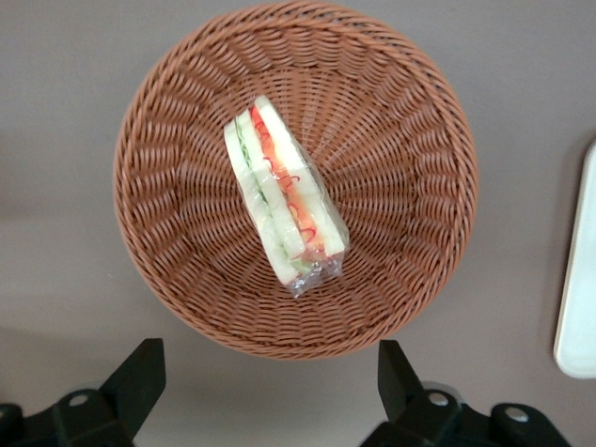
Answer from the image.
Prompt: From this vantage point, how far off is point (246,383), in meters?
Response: 0.407 m

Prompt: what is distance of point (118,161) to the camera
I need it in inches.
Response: 11.3 in

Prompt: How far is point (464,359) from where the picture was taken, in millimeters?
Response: 394 mm

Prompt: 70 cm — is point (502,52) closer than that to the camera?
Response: Yes

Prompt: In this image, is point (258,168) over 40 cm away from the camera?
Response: No

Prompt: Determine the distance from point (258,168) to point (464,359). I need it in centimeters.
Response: 31.3 cm

